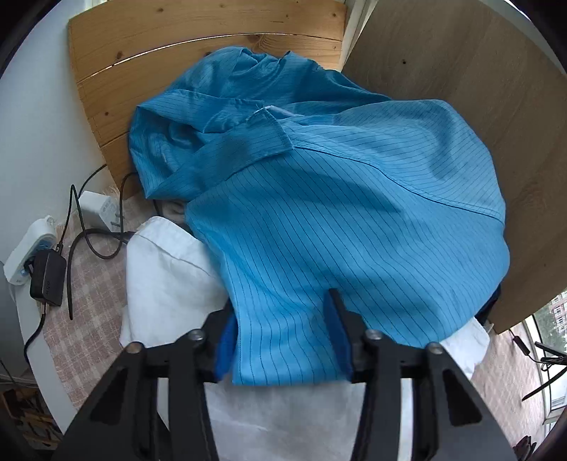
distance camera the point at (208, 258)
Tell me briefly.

Looks like 13.6 centimeters.

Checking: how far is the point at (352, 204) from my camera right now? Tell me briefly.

Depth: 12.9 centimeters.

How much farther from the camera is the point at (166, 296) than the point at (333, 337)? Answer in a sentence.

The gap is 3.0 centimeters.

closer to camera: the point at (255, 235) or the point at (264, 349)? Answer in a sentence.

Pretty sure it's the point at (264, 349).

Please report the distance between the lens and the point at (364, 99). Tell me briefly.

22.9 centimeters or so.

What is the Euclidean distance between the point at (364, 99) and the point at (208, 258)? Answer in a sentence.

I get 26.0 centimeters.

